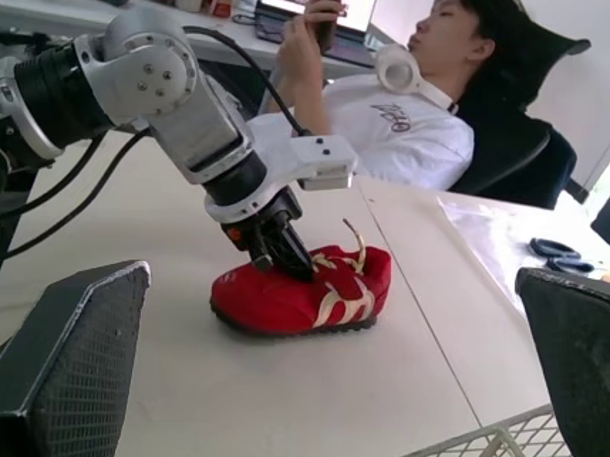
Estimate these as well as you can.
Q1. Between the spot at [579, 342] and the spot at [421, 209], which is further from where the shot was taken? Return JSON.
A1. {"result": "spot at [421, 209]"}

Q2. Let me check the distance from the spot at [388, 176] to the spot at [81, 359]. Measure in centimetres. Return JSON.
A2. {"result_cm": 84.3}

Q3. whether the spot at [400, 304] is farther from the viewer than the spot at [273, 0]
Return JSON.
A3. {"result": false}

